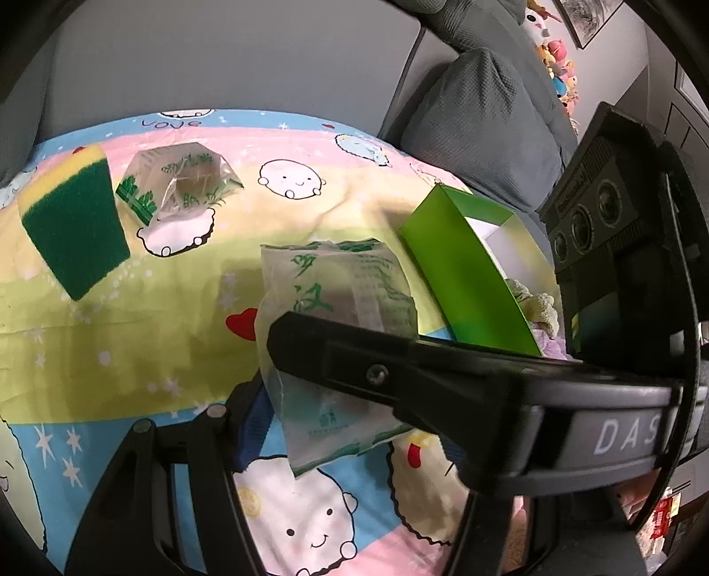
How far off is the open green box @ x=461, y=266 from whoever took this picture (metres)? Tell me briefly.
Close to 0.233 m.
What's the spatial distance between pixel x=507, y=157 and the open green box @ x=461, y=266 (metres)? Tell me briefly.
roughly 0.473 m
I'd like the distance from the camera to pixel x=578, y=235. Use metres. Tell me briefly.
About 0.093 m from the camera.
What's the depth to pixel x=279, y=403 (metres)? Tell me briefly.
About 0.083 m from the camera.
